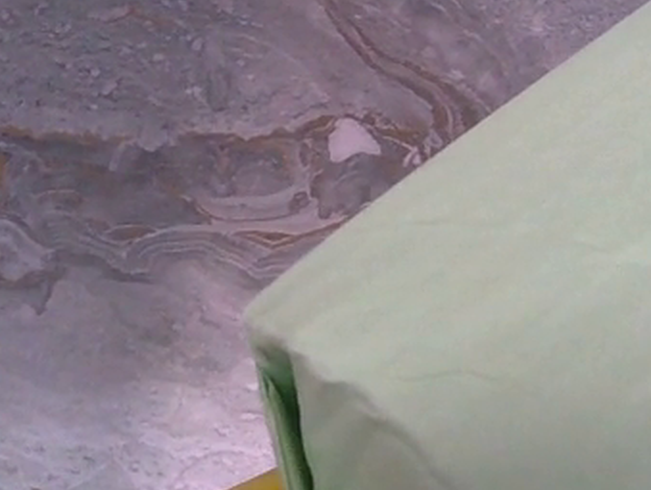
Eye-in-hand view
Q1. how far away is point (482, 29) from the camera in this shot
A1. The depth is 327 mm.

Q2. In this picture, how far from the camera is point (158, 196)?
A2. Looks like 290 mm.

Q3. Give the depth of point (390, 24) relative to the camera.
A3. I'd say 318 mm.

